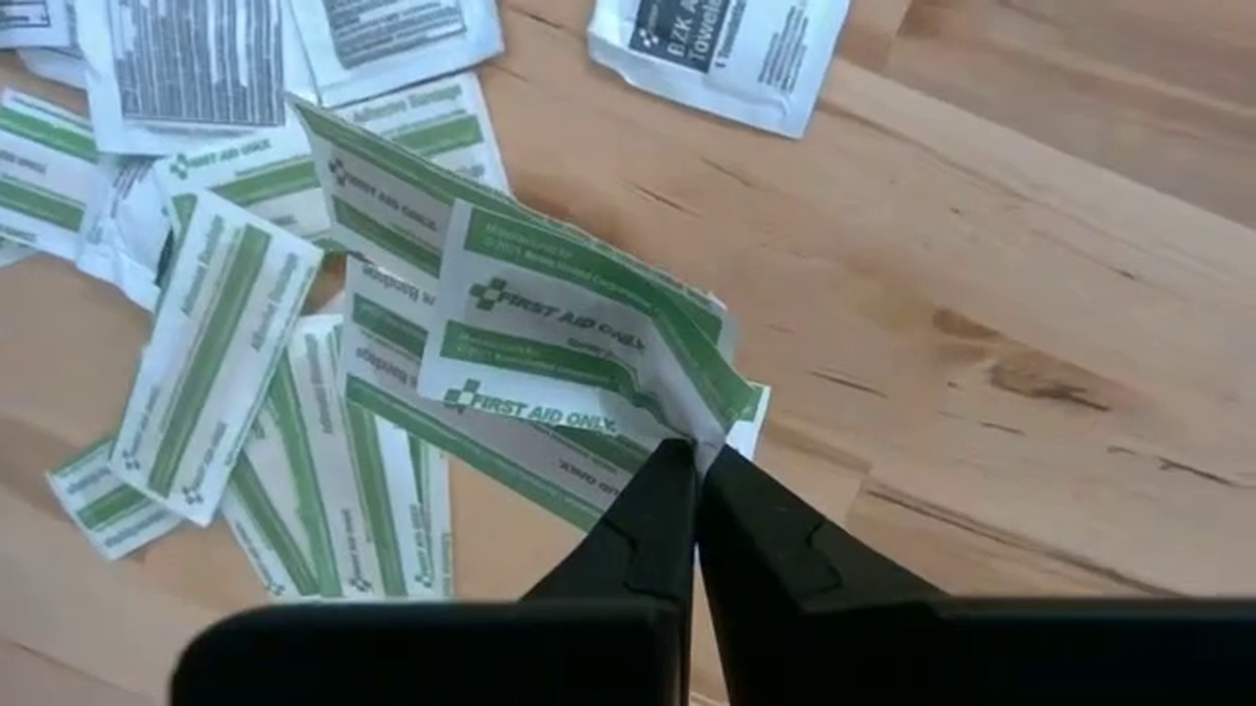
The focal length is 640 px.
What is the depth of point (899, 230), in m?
0.156
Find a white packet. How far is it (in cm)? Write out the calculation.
Location: (727, 55)
Edge pixels: (613, 69), (825, 69)
Apparent size = 825 - 613 = 212 px
Physical size ~ 5.1 cm
Depth = focal length * physical size / apparent size = 640 * 5.1 / 212 = 15.4 cm
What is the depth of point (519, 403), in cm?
12.6
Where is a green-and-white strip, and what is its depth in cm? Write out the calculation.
Location: (120, 518)
Edge pixels: (77, 457), (146, 545)
Apparent size = sqrt((146 - 77)**2 + (545 - 457)**2) = 112 px
Physical size ~ 3.4 cm
Depth = focal length * physical size / apparent size = 640 * 3.4 / 112 = 19.4 cm
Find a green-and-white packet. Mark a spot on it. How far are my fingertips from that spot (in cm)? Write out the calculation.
Where the fingertips would meet: pixel (701, 462), depth ~ 10.9 cm
Green-and-white packet: pixel (246, 265), depth ~ 17.1 cm
Forward = object depth - fingertip depth = 17.1 - 10.9 = 6.2 cm
Right of the fingertips ~ -11.7 cm
Down from the fingertips ~ -4.2 cm
Total distance = sqrt(forward**2 + right**2 + down**2) = sqrt(6.2**2 + (-11.7)**2 + (-4.2)**2) = 13.9 cm
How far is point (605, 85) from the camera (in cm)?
15.6
